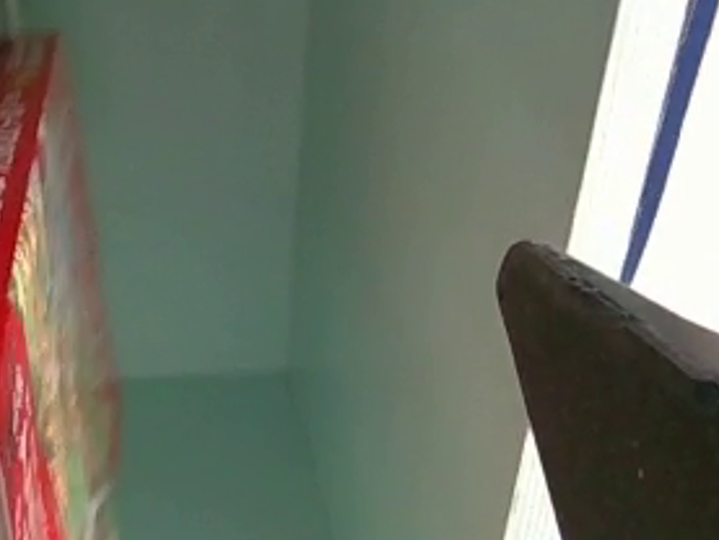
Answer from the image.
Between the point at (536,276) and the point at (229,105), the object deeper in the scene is the point at (229,105).
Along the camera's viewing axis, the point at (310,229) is 397 millimetres out.
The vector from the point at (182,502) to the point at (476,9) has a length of 252 millimetres.
